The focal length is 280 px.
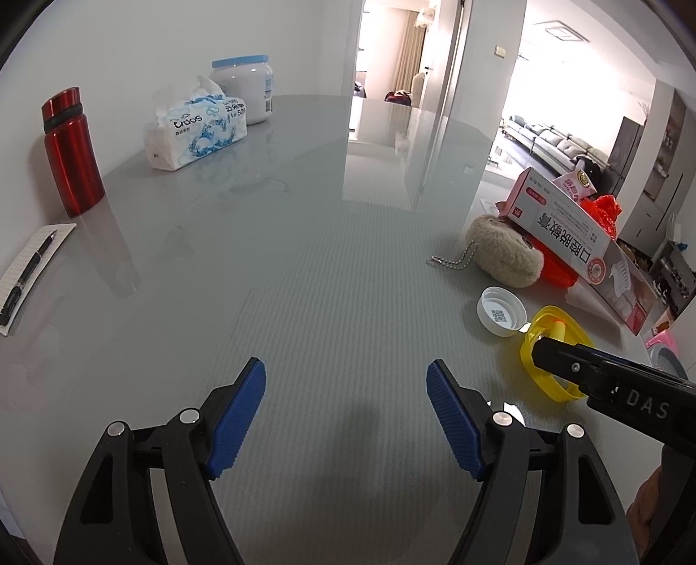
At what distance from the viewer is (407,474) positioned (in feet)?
0.362

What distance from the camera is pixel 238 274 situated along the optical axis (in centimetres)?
19.2

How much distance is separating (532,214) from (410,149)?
0.314 metres

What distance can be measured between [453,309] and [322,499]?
15.2cm

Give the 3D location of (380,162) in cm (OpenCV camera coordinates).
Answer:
(4.7, -17.4, 37.1)

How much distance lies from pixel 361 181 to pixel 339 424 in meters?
0.273

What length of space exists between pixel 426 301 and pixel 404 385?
69 mm

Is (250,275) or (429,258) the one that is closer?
(250,275)

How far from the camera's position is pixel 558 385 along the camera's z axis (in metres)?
0.127

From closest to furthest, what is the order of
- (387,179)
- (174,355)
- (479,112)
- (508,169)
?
1. (174,355)
2. (387,179)
3. (508,169)
4. (479,112)

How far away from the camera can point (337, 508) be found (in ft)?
0.315

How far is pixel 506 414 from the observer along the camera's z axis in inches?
2.78

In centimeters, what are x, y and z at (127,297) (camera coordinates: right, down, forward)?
(-17.1, 1.0, 16.2)

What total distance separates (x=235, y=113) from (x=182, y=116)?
9.3 centimetres

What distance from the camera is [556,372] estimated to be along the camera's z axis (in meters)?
0.117

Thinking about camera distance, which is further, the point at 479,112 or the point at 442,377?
the point at 479,112

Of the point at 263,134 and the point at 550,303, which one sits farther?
the point at 263,134

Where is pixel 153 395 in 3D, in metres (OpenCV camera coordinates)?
(-0.113, 0.064, 0.119)

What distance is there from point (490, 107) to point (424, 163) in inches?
78.63

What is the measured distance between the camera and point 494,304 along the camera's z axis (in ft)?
0.626

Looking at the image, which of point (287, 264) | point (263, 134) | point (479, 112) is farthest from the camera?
point (479, 112)

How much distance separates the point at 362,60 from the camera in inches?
168.36

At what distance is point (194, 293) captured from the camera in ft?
0.573
